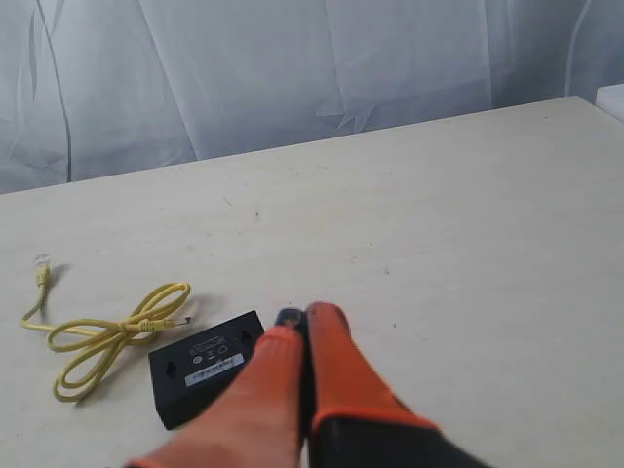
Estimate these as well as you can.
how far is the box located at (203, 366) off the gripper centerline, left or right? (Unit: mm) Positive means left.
70
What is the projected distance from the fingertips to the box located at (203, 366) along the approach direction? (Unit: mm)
169
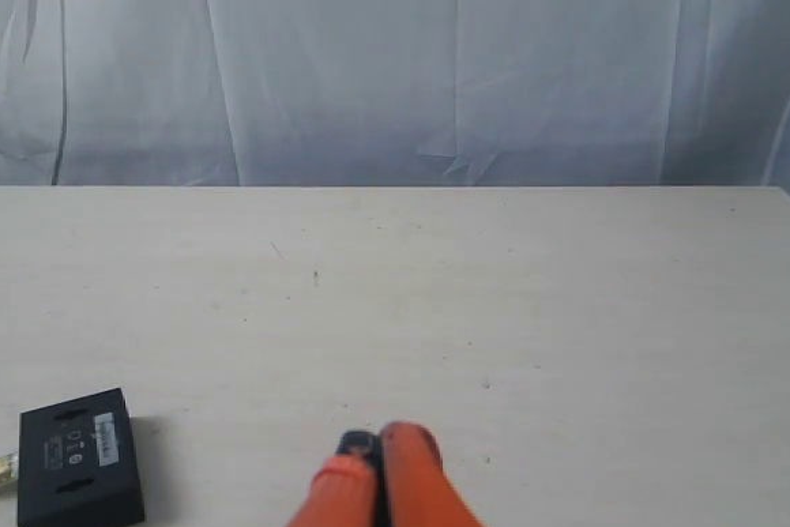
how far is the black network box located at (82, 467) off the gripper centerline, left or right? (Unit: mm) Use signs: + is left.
143
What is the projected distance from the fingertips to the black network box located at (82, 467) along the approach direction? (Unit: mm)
176
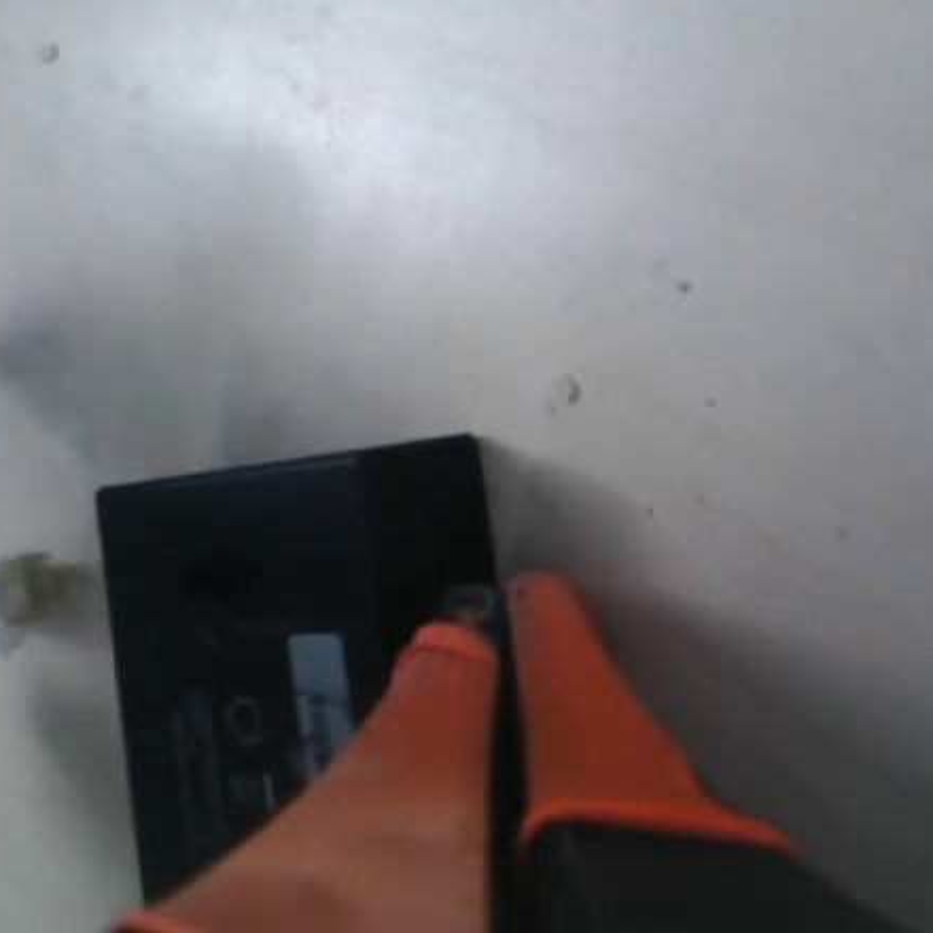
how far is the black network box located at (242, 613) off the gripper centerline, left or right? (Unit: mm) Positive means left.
32
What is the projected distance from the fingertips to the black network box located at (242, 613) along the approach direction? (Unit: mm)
8
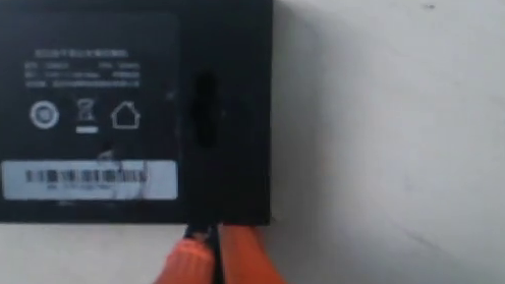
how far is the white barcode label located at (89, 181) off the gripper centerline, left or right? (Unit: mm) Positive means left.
29
